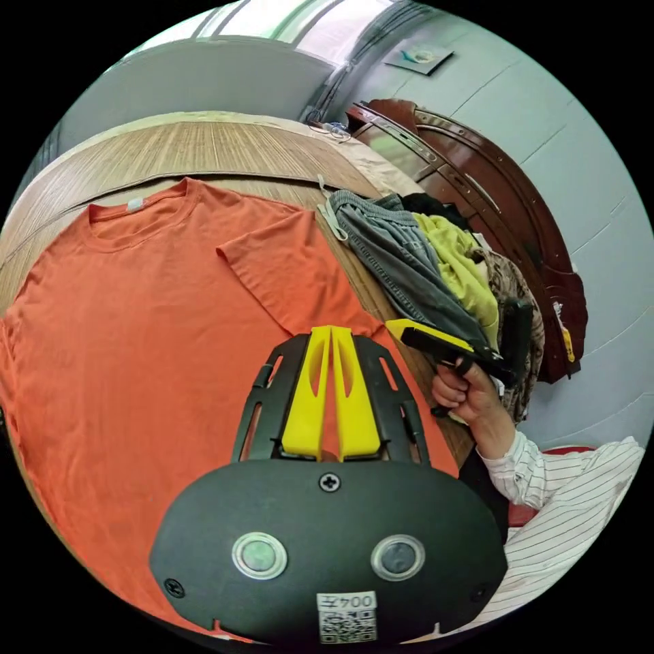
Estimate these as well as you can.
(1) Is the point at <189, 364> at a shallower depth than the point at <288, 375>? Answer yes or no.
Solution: No.
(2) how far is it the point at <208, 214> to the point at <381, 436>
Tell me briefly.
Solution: Somewhere around 36 centimetres.
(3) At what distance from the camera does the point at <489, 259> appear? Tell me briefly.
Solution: Maybe 32 centimetres.
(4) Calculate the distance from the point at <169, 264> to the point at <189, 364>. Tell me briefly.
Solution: Straight line: 13 centimetres.
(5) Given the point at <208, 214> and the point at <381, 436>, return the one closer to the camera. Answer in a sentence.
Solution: The nearer one is the point at <381, 436>.
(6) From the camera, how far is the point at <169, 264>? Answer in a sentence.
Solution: I'd say 18 centimetres.
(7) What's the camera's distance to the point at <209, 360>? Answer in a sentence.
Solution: It's 18 centimetres away.
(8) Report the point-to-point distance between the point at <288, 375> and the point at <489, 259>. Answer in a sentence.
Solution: My estimate is 47 centimetres.
